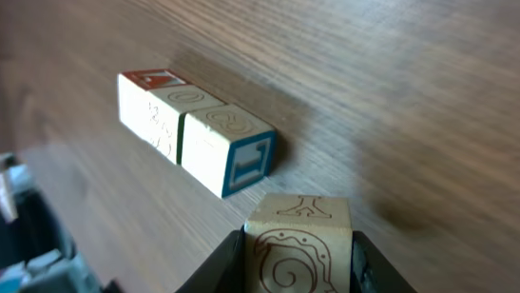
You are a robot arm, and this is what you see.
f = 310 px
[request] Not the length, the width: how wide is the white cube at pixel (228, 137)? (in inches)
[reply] 1.6
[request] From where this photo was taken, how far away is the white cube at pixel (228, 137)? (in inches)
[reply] 5.0
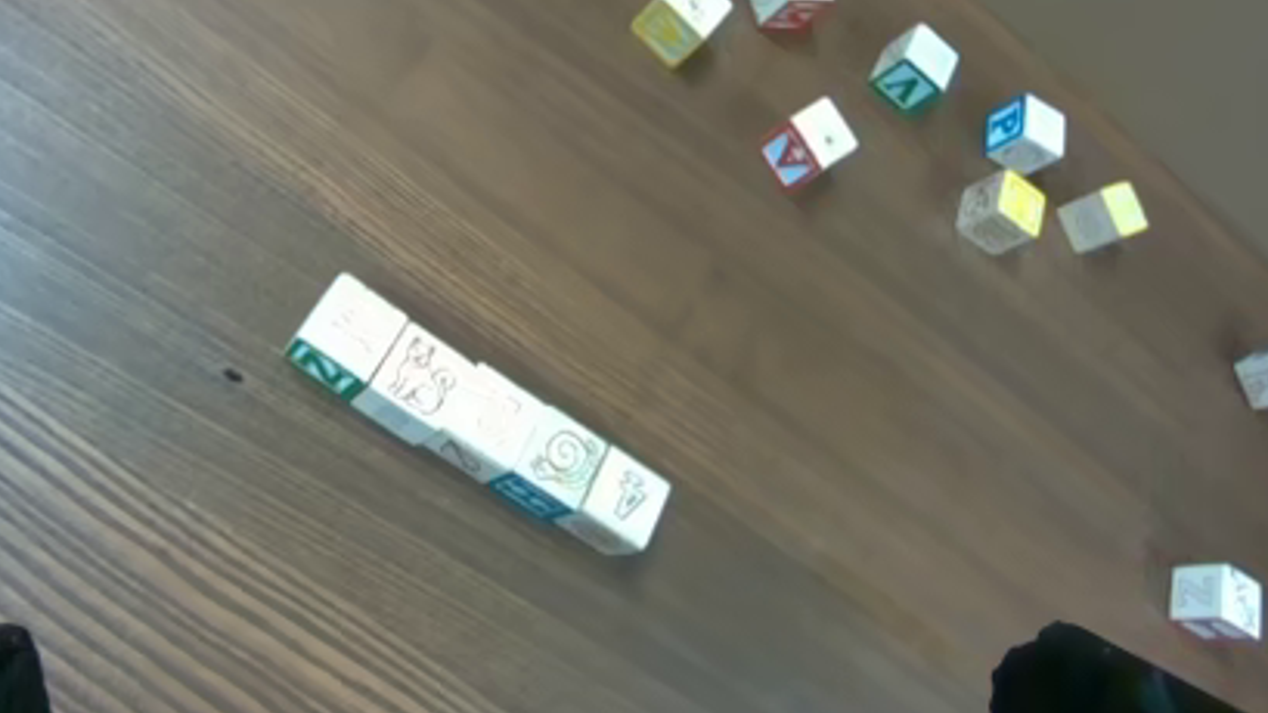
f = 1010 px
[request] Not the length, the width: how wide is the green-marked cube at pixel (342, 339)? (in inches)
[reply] 1.1
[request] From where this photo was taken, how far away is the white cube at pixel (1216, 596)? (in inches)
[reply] 20.3
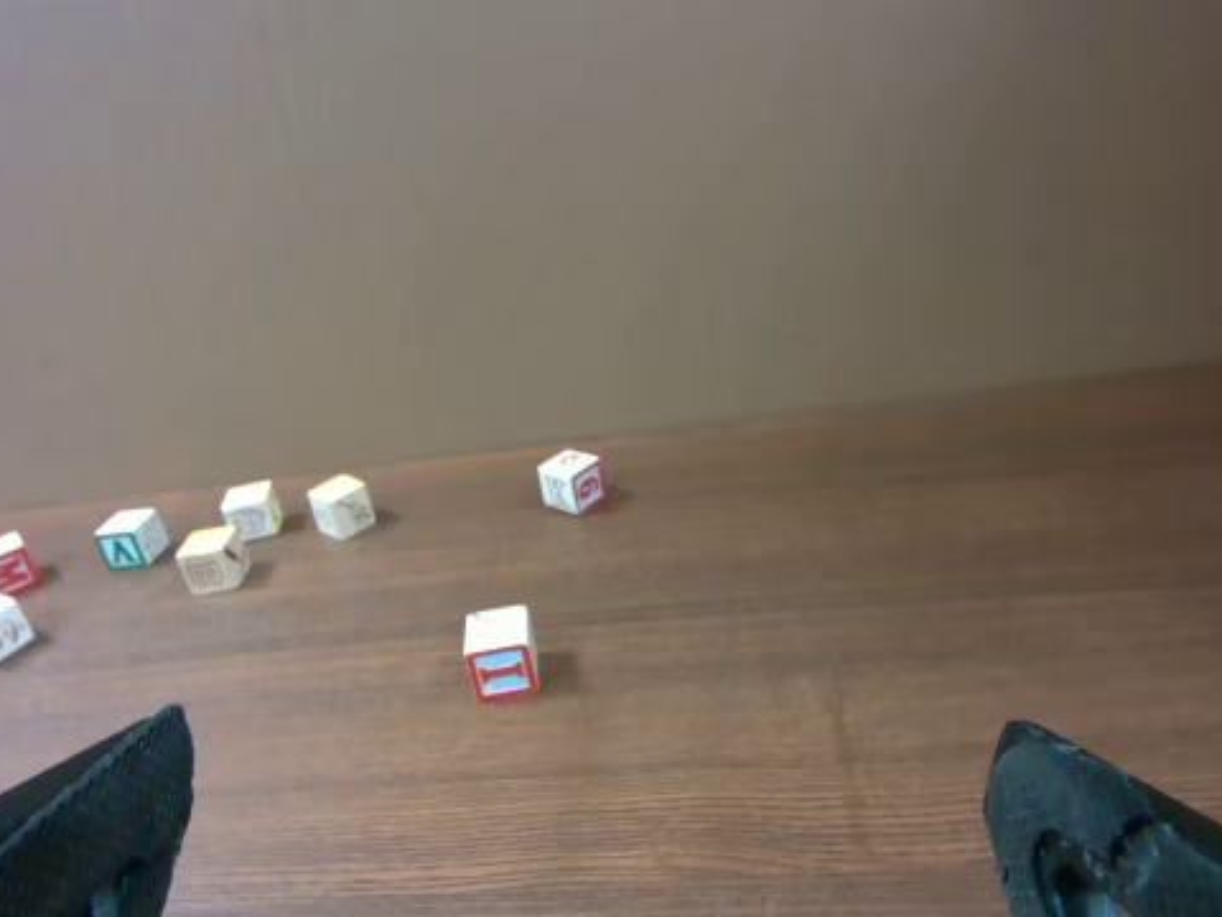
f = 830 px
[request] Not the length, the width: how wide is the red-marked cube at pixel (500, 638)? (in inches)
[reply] 1.2
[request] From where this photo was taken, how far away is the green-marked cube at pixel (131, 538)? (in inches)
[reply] 21.7
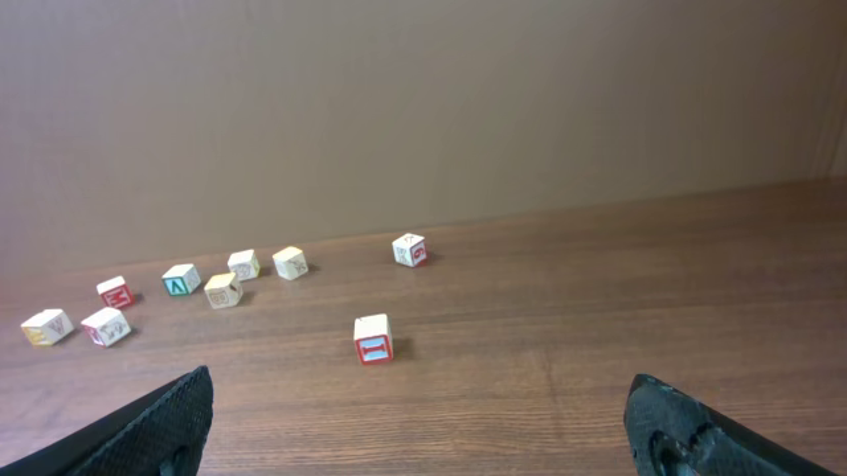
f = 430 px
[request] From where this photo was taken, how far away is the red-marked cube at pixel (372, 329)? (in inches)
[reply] 15.1
